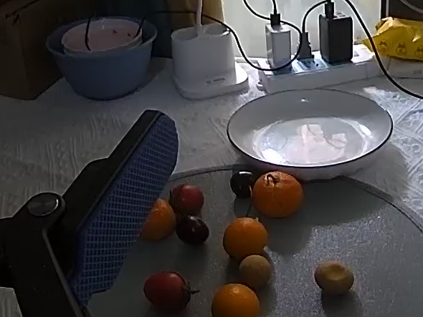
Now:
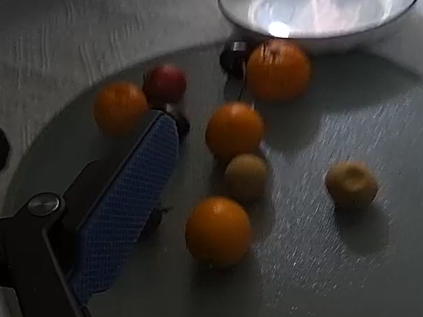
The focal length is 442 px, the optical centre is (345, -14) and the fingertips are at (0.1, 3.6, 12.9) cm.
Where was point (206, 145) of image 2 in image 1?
[223, 248]
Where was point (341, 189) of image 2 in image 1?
[326, 279]
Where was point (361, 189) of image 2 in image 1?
[341, 280]
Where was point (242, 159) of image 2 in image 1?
[251, 258]
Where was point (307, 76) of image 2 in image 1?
[301, 197]
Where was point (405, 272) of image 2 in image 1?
out of view
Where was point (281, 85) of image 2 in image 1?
[280, 204]
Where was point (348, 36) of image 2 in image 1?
[334, 166]
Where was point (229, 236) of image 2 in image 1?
[244, 310]
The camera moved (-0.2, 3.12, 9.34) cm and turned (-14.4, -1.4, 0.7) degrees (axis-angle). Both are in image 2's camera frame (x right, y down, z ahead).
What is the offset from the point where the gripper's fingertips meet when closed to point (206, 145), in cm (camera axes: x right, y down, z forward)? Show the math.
Same point in image 1: (223, 248)
Lens distortion: too large to triangulate
Estimated depth: about 24.5 cm
Right of the camera: about -8.3 cm
Down from the camera: about 9.6 cm
Offset = (right, down, depth) - fingertips = (-8.3, 9.6, 24.5) - (0.1, 3.6, 12.9) = (-8.4, 6.0, 11.6) cm
Between the fingers? no
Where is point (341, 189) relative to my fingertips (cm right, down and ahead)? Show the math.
Same point in image 1: (326, 279)
Lens distortion: too large to triangulate
Estimated depth: about 21.0 cm
Right of the camera: about -0.2 cm
Down from the camera: about 10.4 cm
Offset = (right, down, depth) - fingertips = (-0.2, 10.4, 21.0) - (0.1, 3.6, 12.9) = (-0.3, 6.8, 8.1) cm
Between the fingers? no
